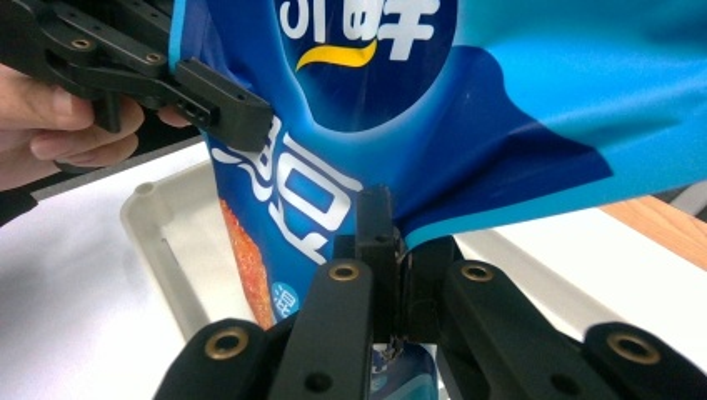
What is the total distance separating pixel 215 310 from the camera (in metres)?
0.251

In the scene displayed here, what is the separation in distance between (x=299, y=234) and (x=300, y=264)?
14mm

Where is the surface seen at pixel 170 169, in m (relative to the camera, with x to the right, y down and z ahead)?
(-0.181, -0.030, 0.358)

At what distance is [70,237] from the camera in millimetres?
300

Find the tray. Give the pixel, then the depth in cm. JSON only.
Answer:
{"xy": [160, 242], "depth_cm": 29.0}

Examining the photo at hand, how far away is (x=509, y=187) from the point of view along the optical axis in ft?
0.229

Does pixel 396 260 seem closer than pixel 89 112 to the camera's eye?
Yes

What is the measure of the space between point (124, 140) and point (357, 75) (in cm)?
15.2

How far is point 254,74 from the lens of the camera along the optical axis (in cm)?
13.1

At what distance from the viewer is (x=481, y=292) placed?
0.220ft

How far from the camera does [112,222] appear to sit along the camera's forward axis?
0.311 m

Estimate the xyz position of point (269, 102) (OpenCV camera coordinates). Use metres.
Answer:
(-0.030, -0.035, 0.129)

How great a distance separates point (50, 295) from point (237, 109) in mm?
253

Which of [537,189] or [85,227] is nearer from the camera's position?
[537,189]

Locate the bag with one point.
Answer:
(434, 109)

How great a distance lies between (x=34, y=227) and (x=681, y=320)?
1.637 feet

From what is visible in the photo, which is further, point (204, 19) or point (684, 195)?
point (684, 195)

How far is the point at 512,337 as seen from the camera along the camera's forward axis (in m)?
0.055

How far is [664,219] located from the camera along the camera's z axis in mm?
326
